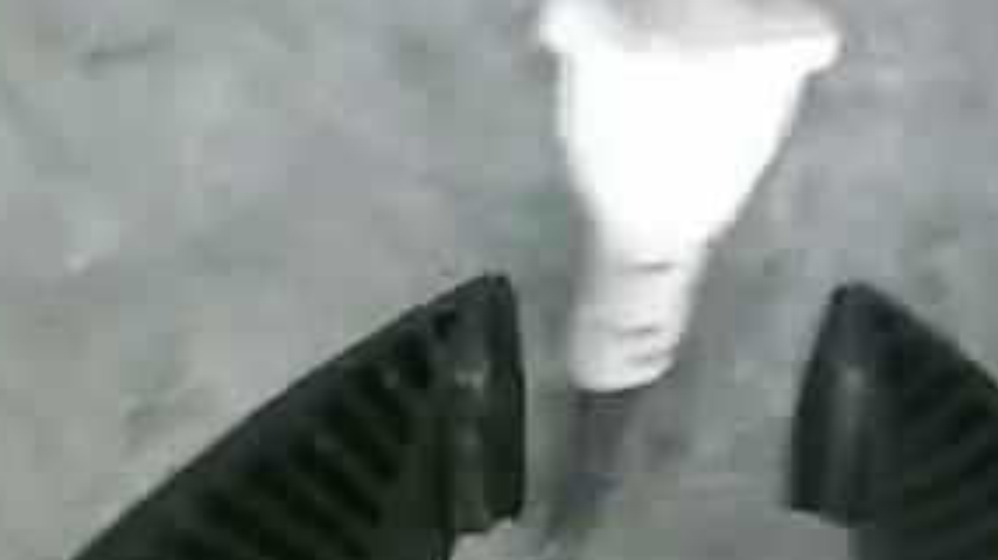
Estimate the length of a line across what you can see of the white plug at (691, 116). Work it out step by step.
Real size ~ 2.2 cm
Edge pixels: (560, 124), (794, 110)
Apparent size = sqrt((794 - 560)**2 + (124 - 110)**2) = 234 px
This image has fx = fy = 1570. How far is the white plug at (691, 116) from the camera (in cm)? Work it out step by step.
Depth = focal length * real size / apparent size = 1570 * 2.2 / 234 = 14.8 cm
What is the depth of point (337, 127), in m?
0.147
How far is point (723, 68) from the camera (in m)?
0.138
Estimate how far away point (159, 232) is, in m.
0.148
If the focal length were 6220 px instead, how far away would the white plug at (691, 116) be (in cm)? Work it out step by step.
Depth = focal length * real size / apparent size = 6220 * 2.2 / 234 = 58.5 cm
